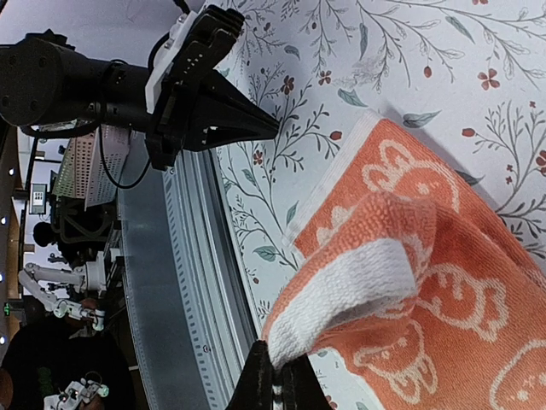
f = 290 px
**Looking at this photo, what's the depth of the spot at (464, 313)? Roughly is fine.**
12cm

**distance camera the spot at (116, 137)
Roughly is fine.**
72cm

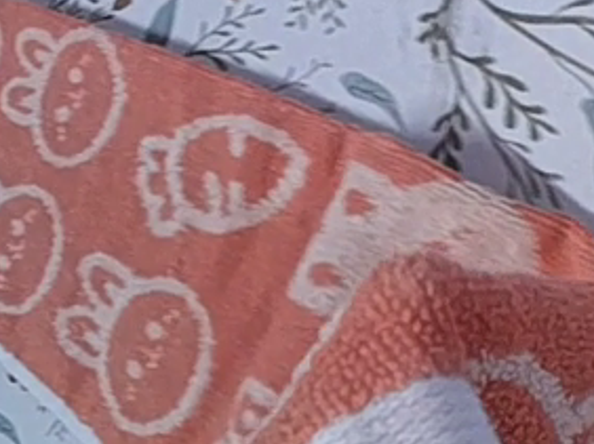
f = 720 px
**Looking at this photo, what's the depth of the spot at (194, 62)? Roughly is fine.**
22cm

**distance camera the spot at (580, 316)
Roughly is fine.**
10cm

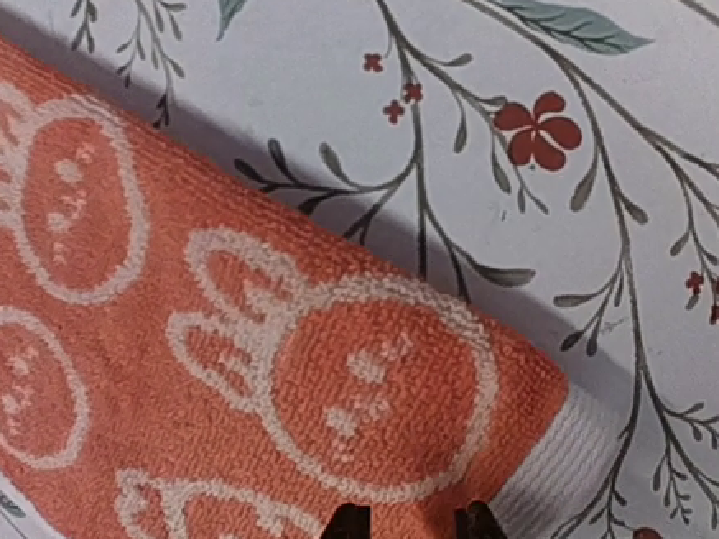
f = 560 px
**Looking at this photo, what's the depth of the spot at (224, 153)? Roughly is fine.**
12cm

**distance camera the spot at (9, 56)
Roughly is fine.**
12cm

